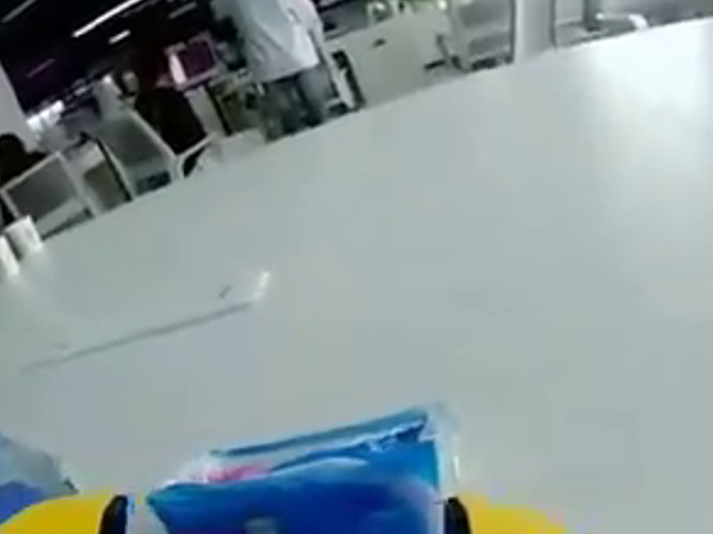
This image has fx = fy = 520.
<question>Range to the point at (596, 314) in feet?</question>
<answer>Somewhere near 0.9 ft.</answer>
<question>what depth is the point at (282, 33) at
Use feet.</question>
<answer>8.1 ft or so.</answer>
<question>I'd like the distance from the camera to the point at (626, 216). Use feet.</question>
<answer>The depth is 1.1 ft.</answer>
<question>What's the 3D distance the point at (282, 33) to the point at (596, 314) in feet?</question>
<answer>Approximately 8.4 ft.</answer>
